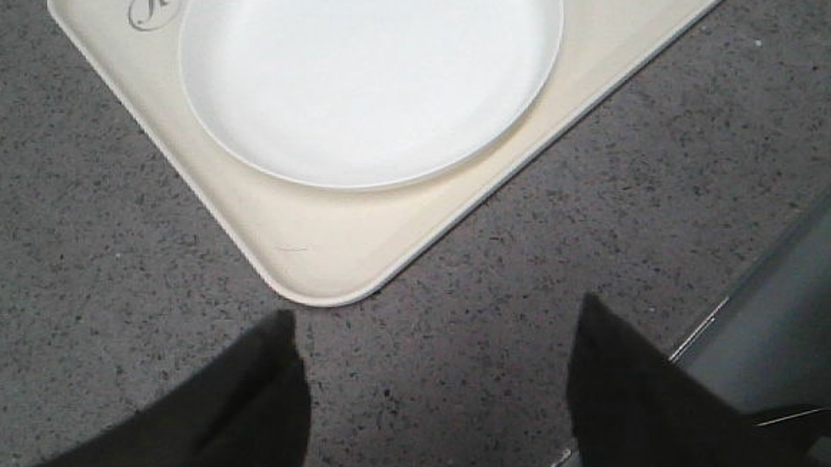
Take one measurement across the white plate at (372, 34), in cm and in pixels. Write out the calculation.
True span: about 18.2 cm
Edge pixels: (180, 39), (559, 39)
Span in the image = 559 - 180 = 379 px
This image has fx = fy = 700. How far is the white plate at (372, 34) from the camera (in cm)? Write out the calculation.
Depth = focal length * true span / span in the image = 700 * 18.2 / 379 = 33.6 cm
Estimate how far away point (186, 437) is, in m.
0.077
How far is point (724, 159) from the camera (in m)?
0.303
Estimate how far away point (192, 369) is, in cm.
28.7
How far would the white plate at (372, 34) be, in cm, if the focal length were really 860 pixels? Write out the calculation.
Depth = focal length * true span / span in the image = 860 * 18.2 / 379 = 41.3 cm
